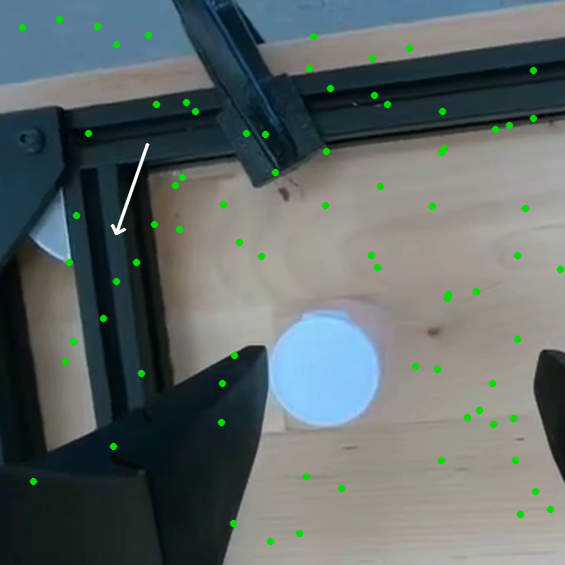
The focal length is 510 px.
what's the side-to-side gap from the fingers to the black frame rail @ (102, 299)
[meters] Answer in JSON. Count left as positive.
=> {"left_m": 0.10}
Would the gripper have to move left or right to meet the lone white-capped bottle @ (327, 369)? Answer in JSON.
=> {"result": "left"}
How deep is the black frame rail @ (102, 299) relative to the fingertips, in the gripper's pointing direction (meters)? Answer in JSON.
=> {"result_m": 0.06}
